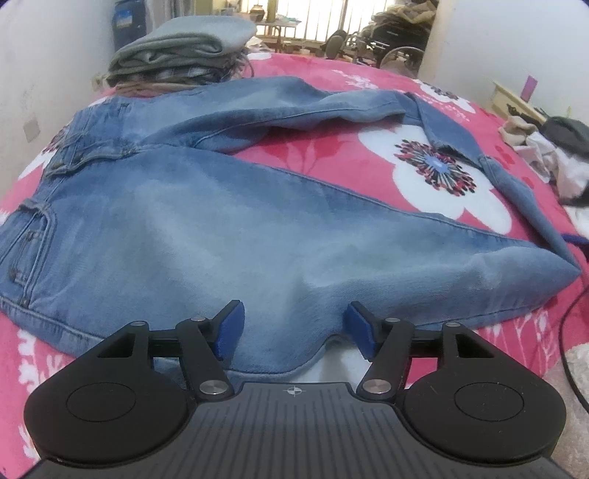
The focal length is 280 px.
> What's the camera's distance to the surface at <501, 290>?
7.4 inches.
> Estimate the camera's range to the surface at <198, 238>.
7.7 inches.
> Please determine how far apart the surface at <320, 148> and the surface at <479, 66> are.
67.7 inches.
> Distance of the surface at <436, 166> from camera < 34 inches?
Yes.
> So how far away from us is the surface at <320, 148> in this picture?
13.1 inches.
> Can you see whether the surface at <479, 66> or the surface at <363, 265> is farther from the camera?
The surface at <479, 66>.
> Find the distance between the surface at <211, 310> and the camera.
6.6 inches.
